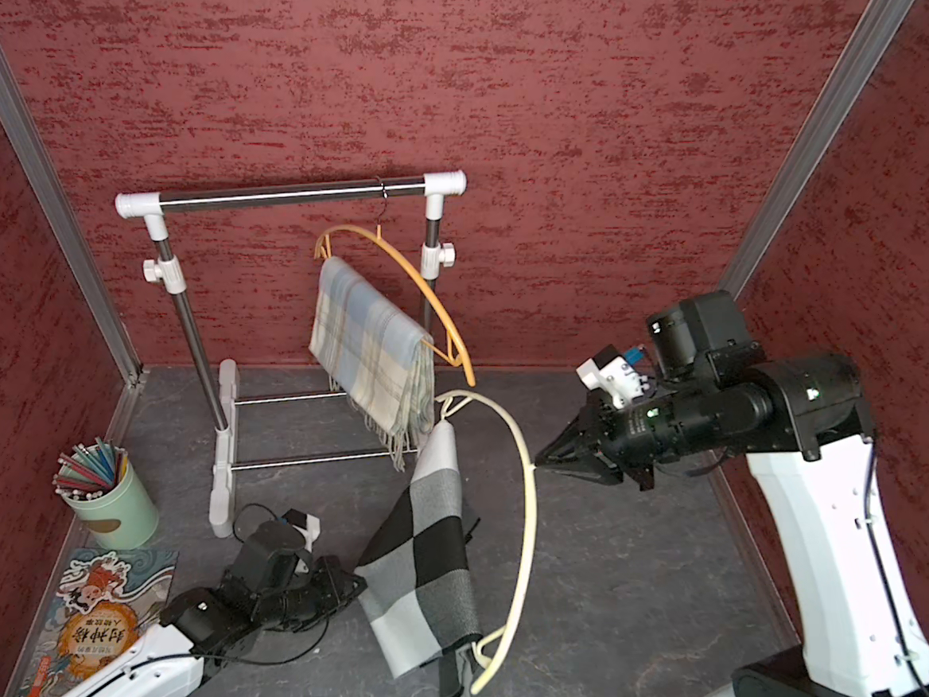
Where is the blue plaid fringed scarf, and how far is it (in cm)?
(366, 347), 92.0 cm
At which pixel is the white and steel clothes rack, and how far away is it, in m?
(218, 388), 1.153 m
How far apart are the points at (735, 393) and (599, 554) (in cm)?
61.6
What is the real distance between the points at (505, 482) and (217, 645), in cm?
64.7
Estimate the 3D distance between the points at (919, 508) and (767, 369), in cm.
53.1
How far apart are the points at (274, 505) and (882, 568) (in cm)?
82.8
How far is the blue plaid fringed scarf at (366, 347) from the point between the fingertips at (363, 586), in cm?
36.8
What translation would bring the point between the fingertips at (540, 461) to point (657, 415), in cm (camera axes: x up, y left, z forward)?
4.9, -7.1, -11.5
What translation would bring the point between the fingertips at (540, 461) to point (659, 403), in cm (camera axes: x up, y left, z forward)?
5.9, -7.6, -11.1
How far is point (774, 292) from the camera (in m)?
0.996
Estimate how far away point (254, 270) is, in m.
1.083
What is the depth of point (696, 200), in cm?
97.3
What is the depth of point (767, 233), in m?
0.991
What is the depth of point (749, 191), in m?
0.961
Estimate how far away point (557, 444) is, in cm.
60.3
